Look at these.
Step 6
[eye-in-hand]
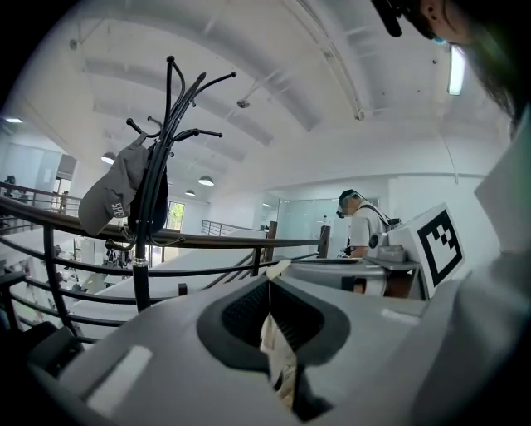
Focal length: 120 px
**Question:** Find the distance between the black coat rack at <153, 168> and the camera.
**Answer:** About 28.0 centimeters.

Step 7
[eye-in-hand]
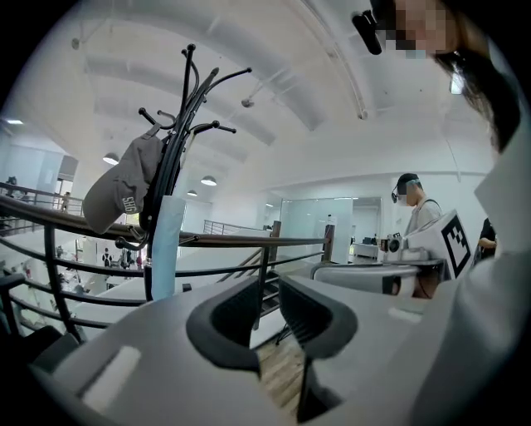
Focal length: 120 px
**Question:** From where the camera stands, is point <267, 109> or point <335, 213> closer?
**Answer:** Point <267, 109>.

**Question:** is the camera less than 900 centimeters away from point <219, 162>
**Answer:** Yes.

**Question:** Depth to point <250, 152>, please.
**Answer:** About 400.8 centimeters.

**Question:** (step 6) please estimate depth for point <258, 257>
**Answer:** About 103.1 centimeters.

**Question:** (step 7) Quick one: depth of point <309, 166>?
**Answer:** About 264.1 centimeters.

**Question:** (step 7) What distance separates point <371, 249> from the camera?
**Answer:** About 486.1 centimeters.

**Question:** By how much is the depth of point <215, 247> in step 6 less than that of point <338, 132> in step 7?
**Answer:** 141.5 centimeters.

